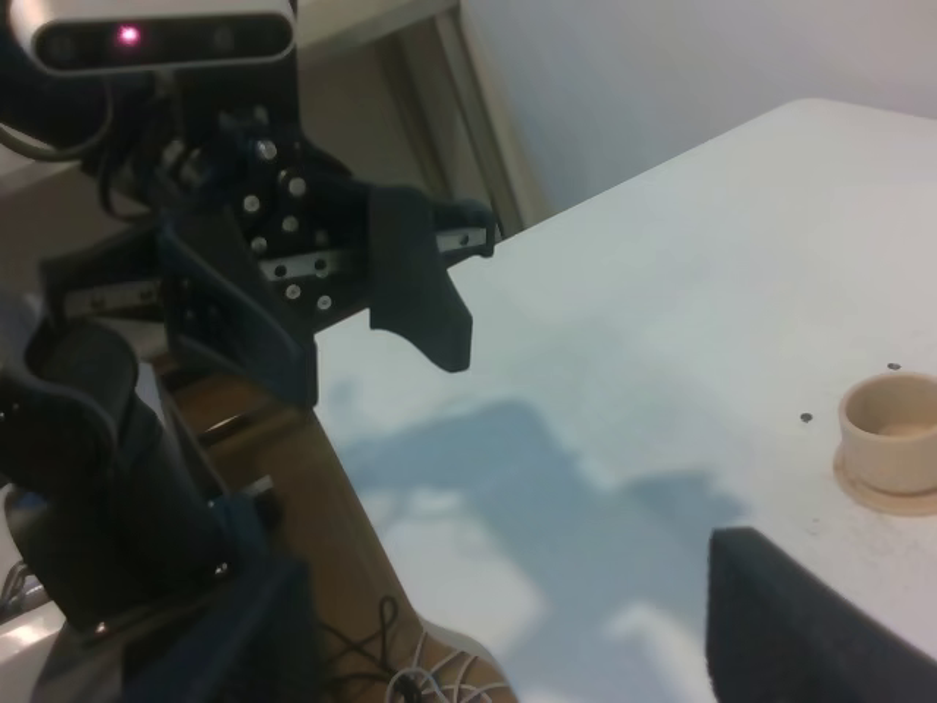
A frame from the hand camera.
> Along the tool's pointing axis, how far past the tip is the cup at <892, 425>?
30.8 cm
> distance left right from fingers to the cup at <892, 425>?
right by 22.4 cm
